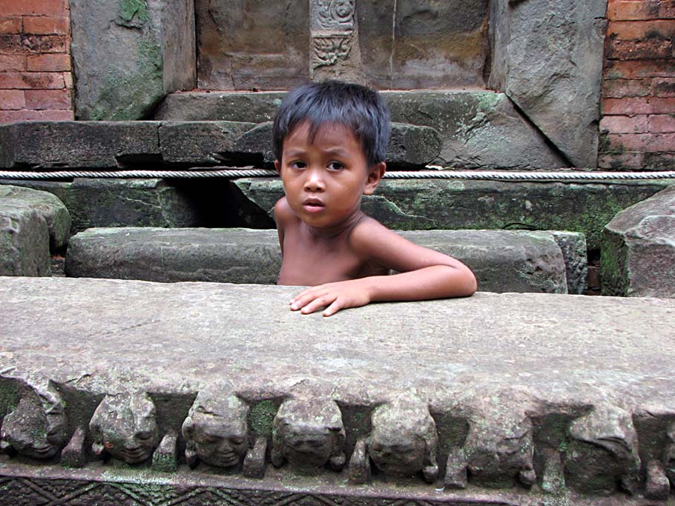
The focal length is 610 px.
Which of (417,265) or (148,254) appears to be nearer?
(417,265)

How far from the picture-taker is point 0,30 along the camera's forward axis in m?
3.54

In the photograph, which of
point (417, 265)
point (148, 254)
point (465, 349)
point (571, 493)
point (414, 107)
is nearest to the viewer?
point (571, 493)

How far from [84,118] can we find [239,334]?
2.96 meters

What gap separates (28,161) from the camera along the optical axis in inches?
112

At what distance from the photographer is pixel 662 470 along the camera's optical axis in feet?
3.10

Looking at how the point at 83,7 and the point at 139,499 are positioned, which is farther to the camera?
the point at 83,7

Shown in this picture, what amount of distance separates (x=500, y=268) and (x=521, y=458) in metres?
1.21

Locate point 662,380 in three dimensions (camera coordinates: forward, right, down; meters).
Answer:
(1.01, 0.54, 0.21)

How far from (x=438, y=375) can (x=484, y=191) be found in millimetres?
1767

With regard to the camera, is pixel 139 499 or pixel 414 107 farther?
pixel 414 107

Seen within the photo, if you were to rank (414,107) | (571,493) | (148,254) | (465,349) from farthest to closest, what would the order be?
(414,107) > (148,254) > (465,349) > (571,493)

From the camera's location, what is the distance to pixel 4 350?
3.62ft

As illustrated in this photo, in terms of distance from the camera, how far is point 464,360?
110 centimetres

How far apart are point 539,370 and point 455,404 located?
180mm

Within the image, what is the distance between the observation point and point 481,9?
4.11 metres

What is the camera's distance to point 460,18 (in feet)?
13.6

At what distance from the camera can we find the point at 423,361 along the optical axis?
109 cm

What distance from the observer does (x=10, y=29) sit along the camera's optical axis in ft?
11.6

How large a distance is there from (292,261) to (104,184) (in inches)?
53.0

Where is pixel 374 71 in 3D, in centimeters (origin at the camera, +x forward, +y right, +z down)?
(426, 26, -127)

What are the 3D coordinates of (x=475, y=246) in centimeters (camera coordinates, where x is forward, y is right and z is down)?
(212, 48, -2)

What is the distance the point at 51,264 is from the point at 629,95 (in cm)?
304
